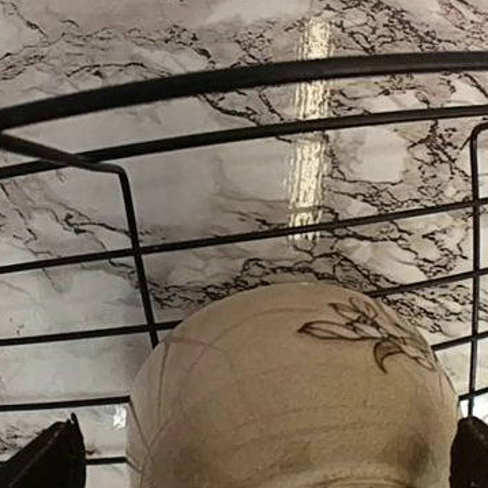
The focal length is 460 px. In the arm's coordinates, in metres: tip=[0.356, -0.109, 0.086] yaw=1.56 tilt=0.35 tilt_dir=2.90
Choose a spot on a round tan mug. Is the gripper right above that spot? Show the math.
Round tan mug: at (295, 408)
Spot straight below the gripper: (266, 451)
Offset right in the picture ≈ 0.006 m
Offset up in the picture ≈ 0.012 m
Picture right, in the arm's axes = (cos(yaw), sin(yaw)) = (cos(1.56), sin(1.56)) = (0.011, 1.000)
Picture up, in the arm's axes = (-sin(yaw), cos(yaw)) = (-1.000, 0.011)
Move = offset right * picture right + offset up * picture up = 0.006 * (0.011, 1.000) + 0.012 * (-1.000, 0.011) = (-0.012, 0.006) m
Target = tip + move = (0.356, -0.109) + (-0.012, 0.006) = (0.344, -0.103) m
Distance to move = sqrt((-0.012)^2 + 0.006^2) = 0.013 m
Lined up (within 0.02 m)? 0.013 < 0.02, so yes
